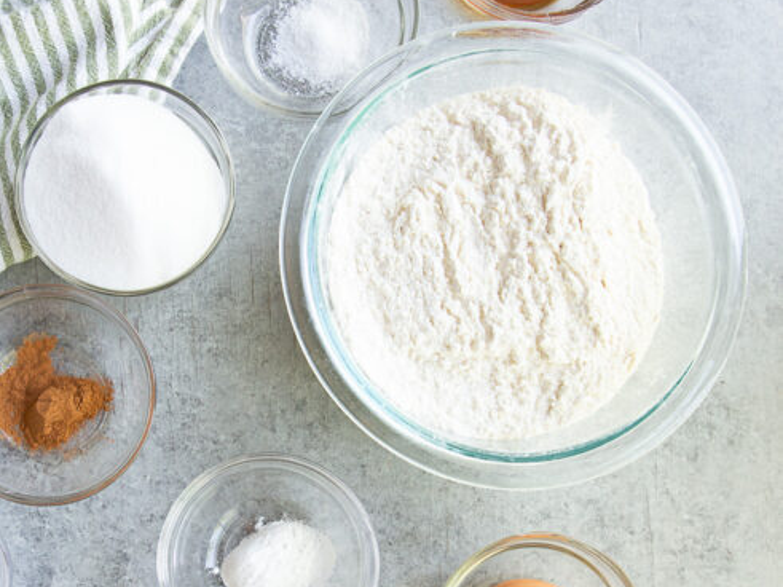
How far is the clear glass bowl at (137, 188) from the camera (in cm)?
99.1
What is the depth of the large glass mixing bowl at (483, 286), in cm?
97.9
